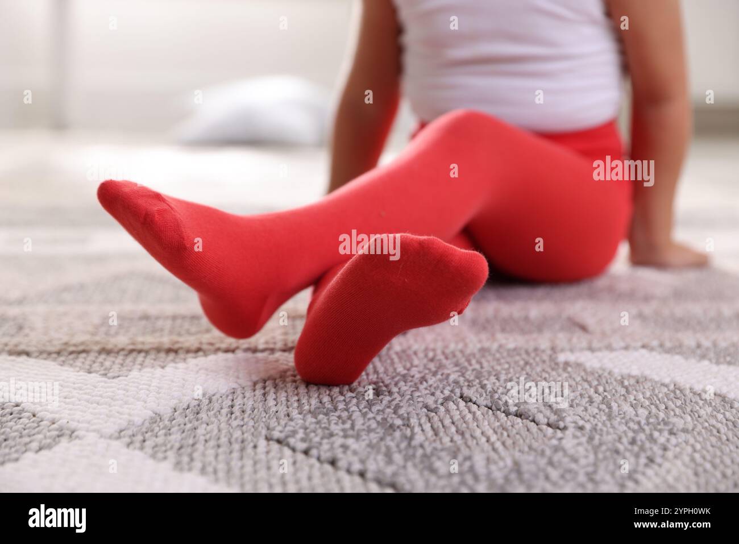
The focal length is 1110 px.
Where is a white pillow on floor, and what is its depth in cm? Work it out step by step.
Location: (259, 113)
Edges: (175, 128), (329, 106)
Apparent size = sqrt((329 - 175)^2 + (128 - 106)^2) = 156 px
Physical size ≈ 38.0 cm
Depth = focal length * physical size / apparent size = 1110 * 38.0 / 156 = 270.4 cm
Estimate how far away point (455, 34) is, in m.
1.19
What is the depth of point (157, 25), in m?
3.12
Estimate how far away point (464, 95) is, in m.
1.20
